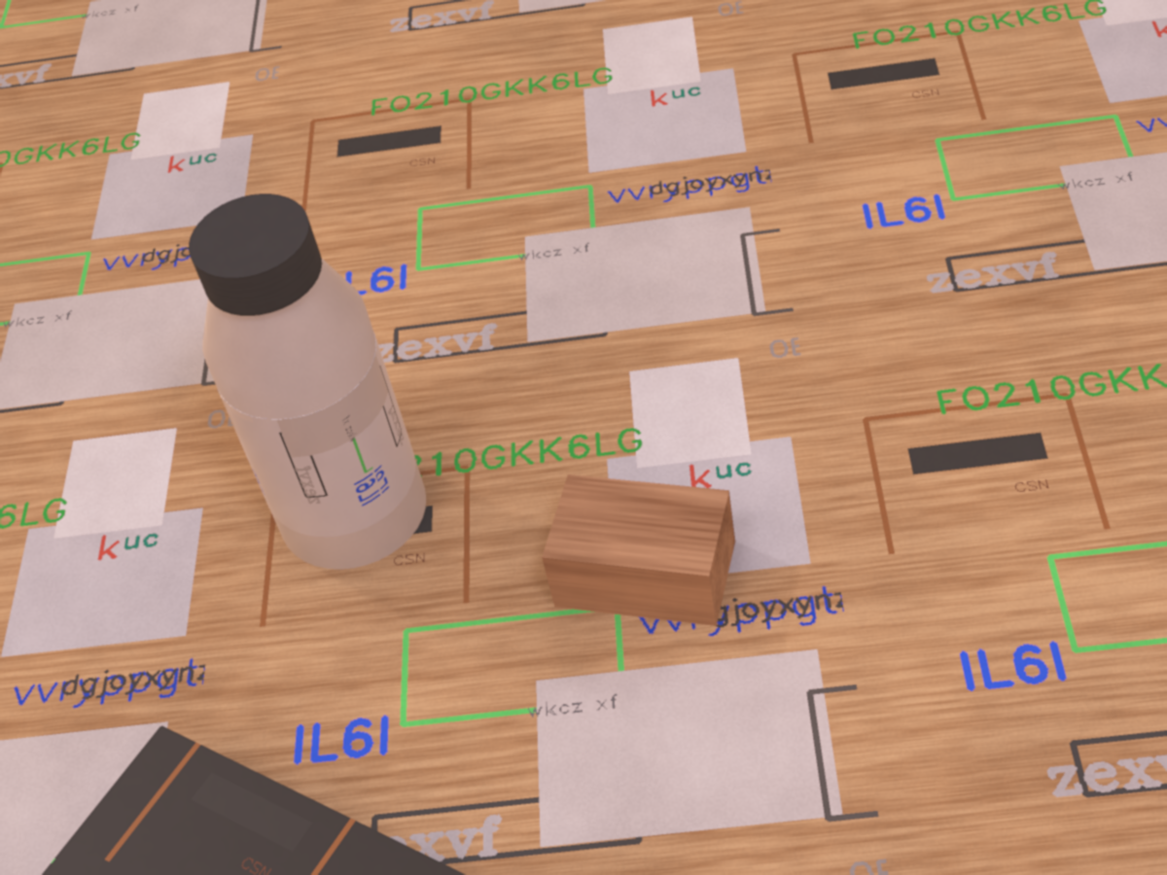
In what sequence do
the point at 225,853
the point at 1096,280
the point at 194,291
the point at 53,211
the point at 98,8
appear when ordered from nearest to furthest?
the point at 225,853 → the point at 1096,280 → the point at 194,291 → the point at 53,211 → the point at 98,8

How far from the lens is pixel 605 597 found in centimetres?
46.7

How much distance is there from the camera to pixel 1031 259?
53.7 cm

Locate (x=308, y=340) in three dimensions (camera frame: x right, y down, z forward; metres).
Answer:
(-0.068, -0.024, 0.436)

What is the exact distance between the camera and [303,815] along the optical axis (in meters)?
0.420

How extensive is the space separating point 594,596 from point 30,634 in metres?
0.161

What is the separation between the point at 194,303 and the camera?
57.7 cm

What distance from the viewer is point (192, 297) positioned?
22.80 inches

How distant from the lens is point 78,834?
1.396ft

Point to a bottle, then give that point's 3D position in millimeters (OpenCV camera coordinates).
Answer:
[304, 385], at (-70, -13, 440)

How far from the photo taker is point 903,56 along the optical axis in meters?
0.610

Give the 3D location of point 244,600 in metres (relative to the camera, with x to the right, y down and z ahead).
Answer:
(-0.095, 0.045, 0.493)

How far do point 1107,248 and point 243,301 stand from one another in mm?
266

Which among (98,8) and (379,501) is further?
(98,8)

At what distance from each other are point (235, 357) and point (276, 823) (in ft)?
0.374

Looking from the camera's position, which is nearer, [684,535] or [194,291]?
[684,535]

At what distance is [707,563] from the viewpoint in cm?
45.1

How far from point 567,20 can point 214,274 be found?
0.269 m
